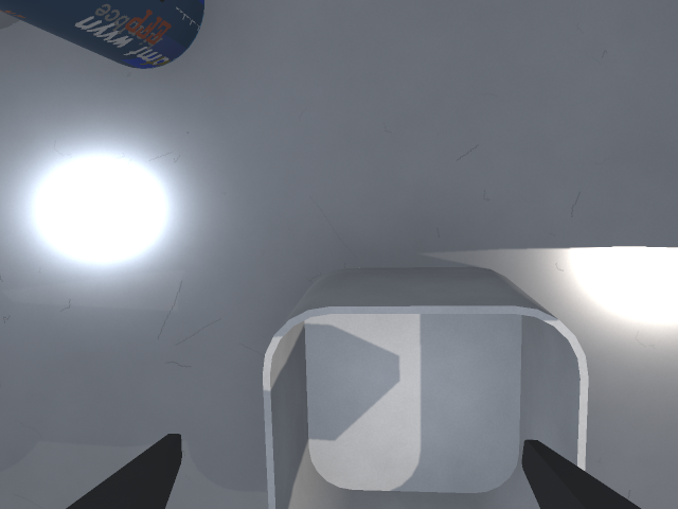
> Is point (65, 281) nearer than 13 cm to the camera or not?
no
